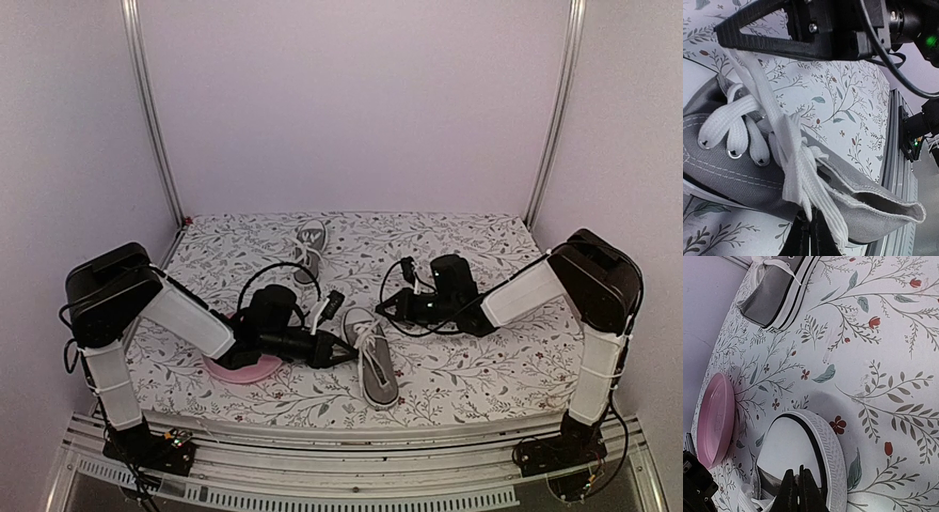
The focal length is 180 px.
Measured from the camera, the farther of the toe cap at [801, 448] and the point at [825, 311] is the point at [825, 311].
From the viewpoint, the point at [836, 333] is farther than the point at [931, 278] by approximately 62 millimeters.
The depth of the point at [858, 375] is 145 millimeters.
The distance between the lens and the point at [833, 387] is 160 millimeters.
